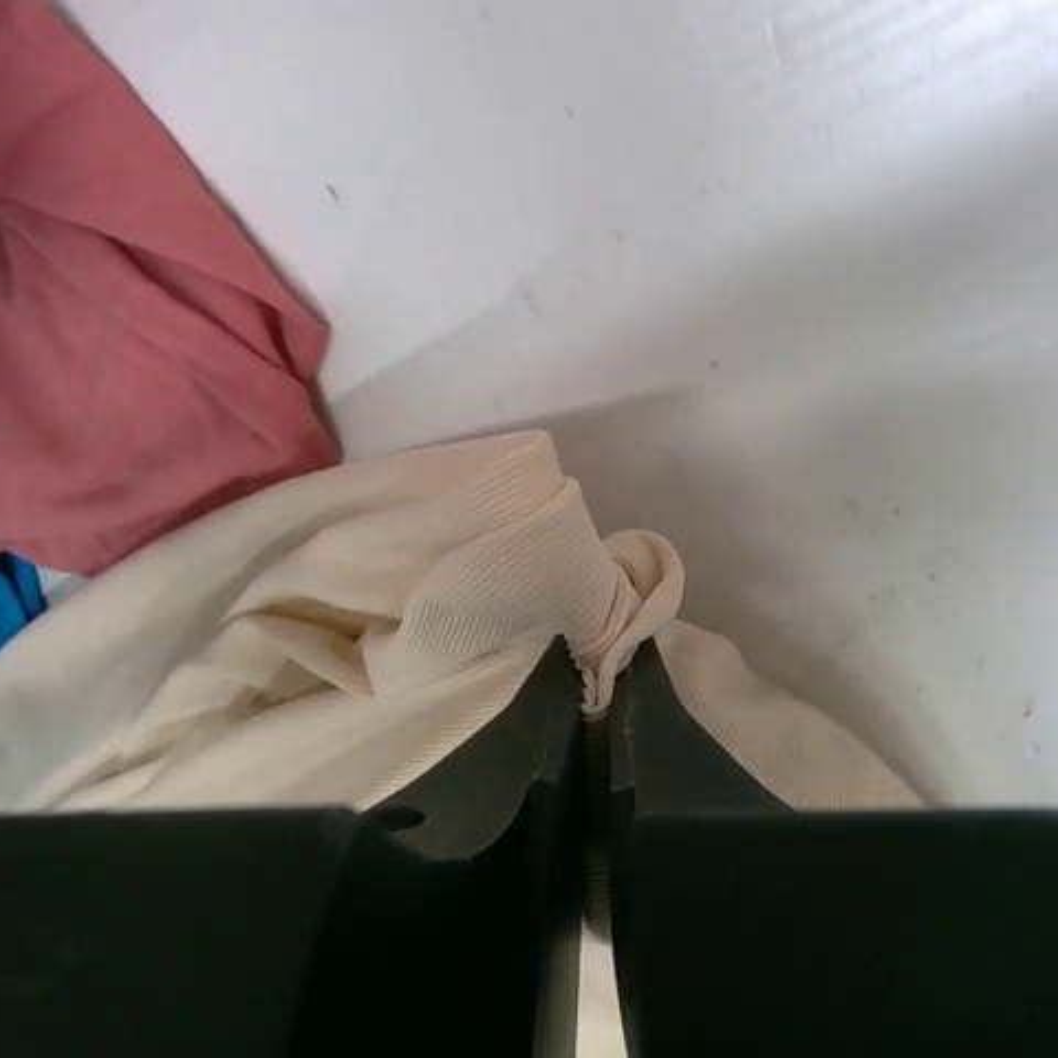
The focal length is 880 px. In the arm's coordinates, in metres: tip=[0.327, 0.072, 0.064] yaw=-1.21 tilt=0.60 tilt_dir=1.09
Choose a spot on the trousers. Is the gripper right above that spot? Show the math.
Trousers: pixel (618, 600)
Spot straight below the gripper: (685, 561)
Offset right in the image ~ 0.000 m
Offset up in the image ~ 0.008 m (measured parallel to the ground, though from here the point appears below the landing spot)
Image right, in the arm's axes = (cos(yaw), sin(yaw)) = (cos(-1.21), sin(-1.21)) = (0.353, -0.936)
Image up, in the arm's axes = (-sin(yaw), cos(yaw)) = (0.936, 0.353)
Move = offset right * image right + offset up * image up = 0.000 * (0.353, -0.936) + 0.008 * (0.936, 0.353) = (0.007, 0.003) m
Goal = tip + move = (0.327, 0.072) + (0.007, 0.003) = (0.334, 0.075) m
Distance to move = sqrt(0.007**2 + 0.003**2) = 0.008 m
Lined up (within 0.02 m)? 0.008 < 0.02, so yes
